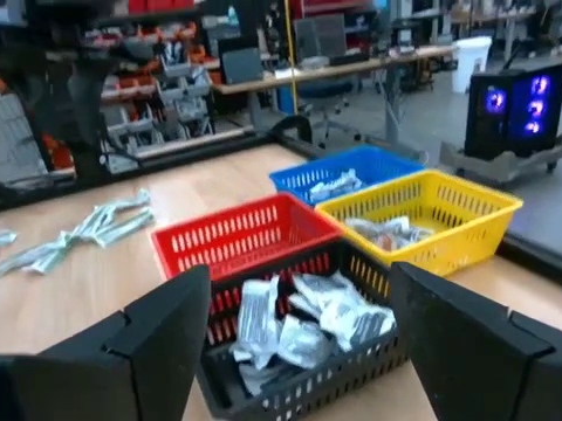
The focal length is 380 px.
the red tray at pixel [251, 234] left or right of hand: Left
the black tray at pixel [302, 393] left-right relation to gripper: Right
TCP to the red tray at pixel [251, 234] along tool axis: 28.3 cm
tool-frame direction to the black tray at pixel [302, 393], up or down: Down
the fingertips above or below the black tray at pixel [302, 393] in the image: Above
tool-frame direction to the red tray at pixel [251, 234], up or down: Down
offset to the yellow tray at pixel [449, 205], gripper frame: Right: 18.6 cm, down: 7.5 cm, forward: 28.0 cm
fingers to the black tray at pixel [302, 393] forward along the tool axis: 7.4 cm
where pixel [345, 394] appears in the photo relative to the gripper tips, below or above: Below
